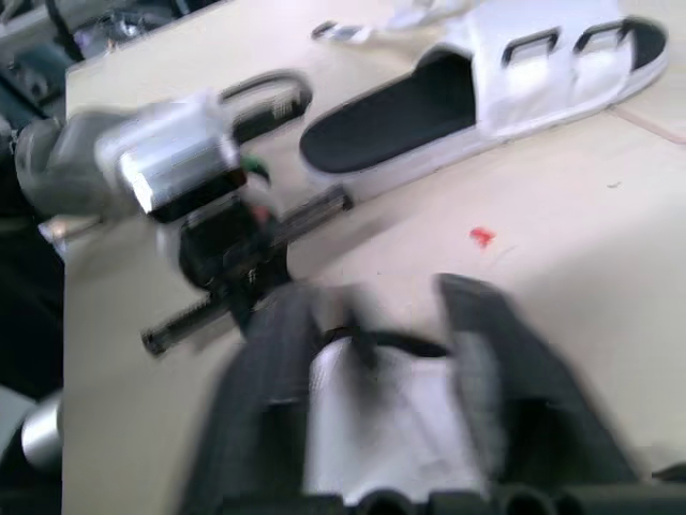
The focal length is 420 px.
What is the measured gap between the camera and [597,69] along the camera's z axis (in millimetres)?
254

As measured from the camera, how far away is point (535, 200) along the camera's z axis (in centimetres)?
23.7

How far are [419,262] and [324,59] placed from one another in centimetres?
27.0

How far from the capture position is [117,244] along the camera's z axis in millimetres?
312

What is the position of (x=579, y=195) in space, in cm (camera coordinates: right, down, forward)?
(13.0, -3.6, 23.2)

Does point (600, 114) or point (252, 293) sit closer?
point (252, 293)

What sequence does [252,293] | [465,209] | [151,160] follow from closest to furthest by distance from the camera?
[151,160] → [252,293] → [465,209]

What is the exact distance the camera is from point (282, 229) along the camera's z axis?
0.201m

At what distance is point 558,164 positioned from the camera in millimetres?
248

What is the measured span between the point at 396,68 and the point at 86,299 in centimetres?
30.4

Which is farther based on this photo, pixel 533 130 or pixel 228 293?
pixel 533 130

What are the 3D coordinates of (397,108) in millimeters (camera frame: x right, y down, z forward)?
(36, -105, 292)

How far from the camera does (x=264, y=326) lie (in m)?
0.078

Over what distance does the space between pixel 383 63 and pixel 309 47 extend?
102mm

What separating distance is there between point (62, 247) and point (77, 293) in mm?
63

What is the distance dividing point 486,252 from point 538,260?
1.03 inches

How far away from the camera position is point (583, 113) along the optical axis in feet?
0.878

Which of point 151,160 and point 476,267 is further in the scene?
point 476,267

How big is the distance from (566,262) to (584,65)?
0.426ft

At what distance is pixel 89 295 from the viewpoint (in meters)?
0.287

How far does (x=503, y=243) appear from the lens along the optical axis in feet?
0.738

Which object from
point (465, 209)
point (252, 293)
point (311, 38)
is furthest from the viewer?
point (311, 38)

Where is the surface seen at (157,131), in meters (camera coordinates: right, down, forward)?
(-0.067, -0.046, 0.149)
